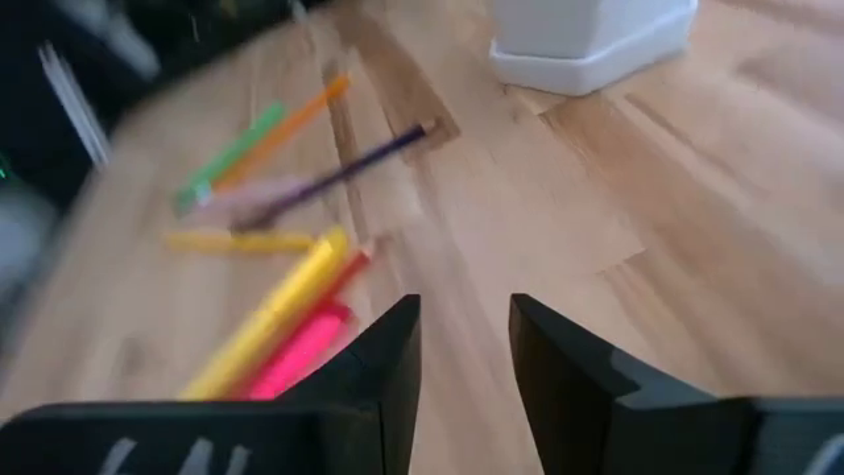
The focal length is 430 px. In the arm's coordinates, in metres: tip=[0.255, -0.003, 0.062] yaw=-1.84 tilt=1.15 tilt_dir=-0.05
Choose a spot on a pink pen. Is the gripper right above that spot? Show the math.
Pink pen: at (288, 364)
Going straight down, the gripper lands at: (545, 411)
Error right in the image ≈ -0.115 m
Error up in the image ≈ 0.035 m
Image right, in the arm's axes = (cos(yaw), sin(yaw)) = (cos(-1.84), sin(-1.84)) = (-0.266, -0.964)
Image up, in the arm's axes = (-sin(yaw), cos(yaw)) = (0.964, -0.266)
Move = error right × image right + error up × image up = -0.115 × (-0.266, -0.964) + 0.035 × (0.964, -0.266) = (0.064, 0.102) m
New position = tip + move = (0.255, -0.003) + (0.064, 0.102) = (0.319, 0.099) m
Distance to move = √(0.064² + 0.102²) = 0.120 m
Lined up (within 0.02 m)? 0.120 ≥ 0.02, so no
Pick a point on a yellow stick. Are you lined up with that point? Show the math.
Yellow stick: at (273, 321)
Going straight down, the gripper lands at: (545, 411)
Error right in the image ≈ -0.138 m
Error up in the image ≈ 0.067 m
Image right, in the arm's axes = (cos(yaw), sin(yaw)) = (cos(-1.84), sin(-1.84)) = (-0.266, -0.964)
Image up, in the arm's axes = (-sin(yaw), cos(yaw)) = (0.964, -0.266)
Move = error right × image right + error up × image up = -0.138 × (-0.266, -0.964) + 0.067 × (0.964, -0.266) = (0.101, 0.115) m
New position = tip + move = (0.255, -0.003) + (0.101, 0.115) = (0.356, 0.112) m
Distance to move = √(0.101² + 0.115²) = 0.153 m
Lined up (within 0.02 m)? 0.153 ≥ 0.02, so no
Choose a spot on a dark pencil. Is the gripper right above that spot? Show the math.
Dark pencil: at (259, 222)
Going straight down, the gripper lands at: (545, 411)
Error right in the image ≈ -0.178 m
Error up in the image ≈ 0.158 m
Image right, in the arm's axes = (cos(yaw), sin(yaw)) = (cos(-1.84), sin(-1.84)) = (-0.266, -0.964)
Image up, in the arm's axes = (-sin(yaw), cos(yaw)) = (0.964, -0.266)
Move = error right × image right + error up × image up = -0.178 × (-0.266, -0.964) + 0.158 × (0.964, -0.266) = (0.200, 0.130) m
New position = tip + move = (0.255, -0.003) + (0.200, 0.130) = (0.455, 0.127) m
Distance to move = √(0.200² + 0.130²) = 0.239 m
Lined up (within 0.02 m)? 0.239 ≥ 0.02, so no
